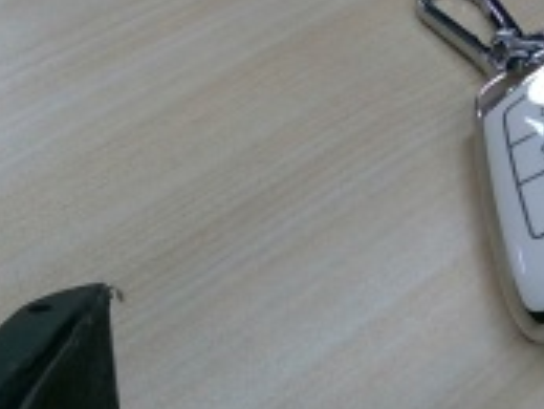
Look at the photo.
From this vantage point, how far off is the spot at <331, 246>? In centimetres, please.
The spot at <331, 246> sits about 15.4 centimetres away.
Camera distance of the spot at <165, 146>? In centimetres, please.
It's roughly 17.6 centimetres from the lens.
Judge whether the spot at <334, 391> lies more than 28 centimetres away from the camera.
no
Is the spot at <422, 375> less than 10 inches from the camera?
yes
